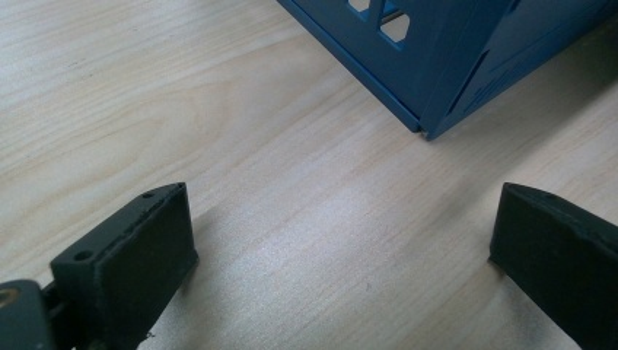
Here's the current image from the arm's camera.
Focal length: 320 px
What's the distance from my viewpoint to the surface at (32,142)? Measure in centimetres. Approx. 11.5 centimetres
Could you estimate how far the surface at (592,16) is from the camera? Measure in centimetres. Approx. 12.1 centimetres
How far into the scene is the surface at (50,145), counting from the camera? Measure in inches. Approx. 4.5 inches
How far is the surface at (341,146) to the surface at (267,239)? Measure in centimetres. Approx. 4.2 centimetres
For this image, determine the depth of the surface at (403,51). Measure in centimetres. Approx. 10.2 centimetres
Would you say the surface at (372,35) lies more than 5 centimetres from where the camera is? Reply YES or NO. YES
